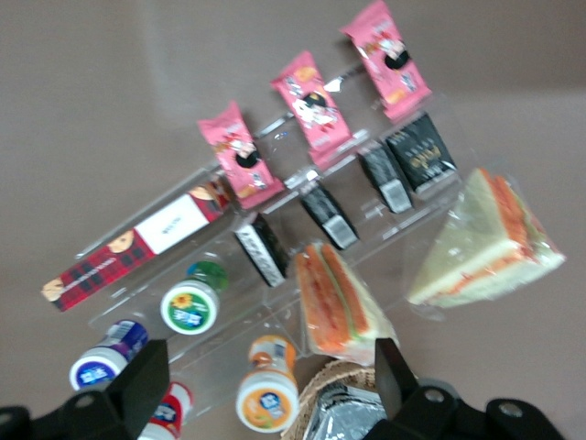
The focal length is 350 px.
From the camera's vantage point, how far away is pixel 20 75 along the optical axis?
47.0cm

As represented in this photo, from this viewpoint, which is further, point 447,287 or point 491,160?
point 491,160

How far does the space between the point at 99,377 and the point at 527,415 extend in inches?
16.42

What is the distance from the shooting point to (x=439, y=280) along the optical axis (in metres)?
0.325

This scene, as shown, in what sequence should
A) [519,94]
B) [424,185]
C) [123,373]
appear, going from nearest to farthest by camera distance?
[123,373]
[424,185]
[519,94]

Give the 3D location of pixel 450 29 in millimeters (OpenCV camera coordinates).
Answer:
(202, -251, 460)

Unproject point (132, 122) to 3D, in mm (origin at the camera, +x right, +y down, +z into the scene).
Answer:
(-227, -135, 484)

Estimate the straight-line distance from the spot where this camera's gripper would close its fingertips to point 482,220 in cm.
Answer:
22.6

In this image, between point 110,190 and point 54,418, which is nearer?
point 54,418

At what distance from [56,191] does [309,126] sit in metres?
0.378

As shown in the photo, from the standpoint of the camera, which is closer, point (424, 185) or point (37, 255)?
point (424, 185)

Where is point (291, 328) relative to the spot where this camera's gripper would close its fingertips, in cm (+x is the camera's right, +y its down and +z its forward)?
(0.2, 10.9, 37.4)

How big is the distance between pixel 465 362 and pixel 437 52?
472 mm

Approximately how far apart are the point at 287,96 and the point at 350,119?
0.108 metres

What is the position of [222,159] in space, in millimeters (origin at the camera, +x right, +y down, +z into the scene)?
(-90, -74, 429)

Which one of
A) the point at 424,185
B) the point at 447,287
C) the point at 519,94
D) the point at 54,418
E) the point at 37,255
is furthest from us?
the point at 37,255

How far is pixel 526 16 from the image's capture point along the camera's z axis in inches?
18.01

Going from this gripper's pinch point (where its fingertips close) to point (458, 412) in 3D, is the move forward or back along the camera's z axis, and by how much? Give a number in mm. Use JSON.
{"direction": "back", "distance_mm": 63}

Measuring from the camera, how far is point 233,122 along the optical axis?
0.419 meters

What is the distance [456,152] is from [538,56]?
0.529 feet

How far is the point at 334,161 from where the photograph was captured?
0.437m

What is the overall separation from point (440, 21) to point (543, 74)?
6.25 inches

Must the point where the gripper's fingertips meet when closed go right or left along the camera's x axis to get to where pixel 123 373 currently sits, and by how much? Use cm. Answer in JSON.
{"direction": "left", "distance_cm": 4.7}

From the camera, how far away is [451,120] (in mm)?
485

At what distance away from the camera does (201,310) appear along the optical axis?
1.178ft

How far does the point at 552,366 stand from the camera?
0.569 meters

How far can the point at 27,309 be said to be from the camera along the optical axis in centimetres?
54.4
